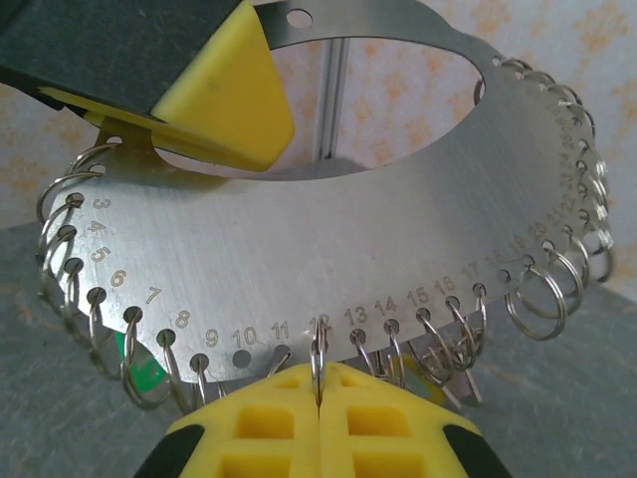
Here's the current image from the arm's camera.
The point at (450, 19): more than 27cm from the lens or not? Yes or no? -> yes
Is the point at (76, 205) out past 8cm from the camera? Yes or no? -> yes
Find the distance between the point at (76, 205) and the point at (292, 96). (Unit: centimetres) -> around 69.5cm
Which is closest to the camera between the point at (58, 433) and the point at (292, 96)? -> the point at (58, 433)
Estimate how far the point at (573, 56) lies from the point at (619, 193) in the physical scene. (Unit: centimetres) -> around 18.0cm
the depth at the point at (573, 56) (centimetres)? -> around 47.8cm
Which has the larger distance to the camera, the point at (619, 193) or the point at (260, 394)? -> the point at (619, 193)
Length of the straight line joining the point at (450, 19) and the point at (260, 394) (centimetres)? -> around 66.0cm
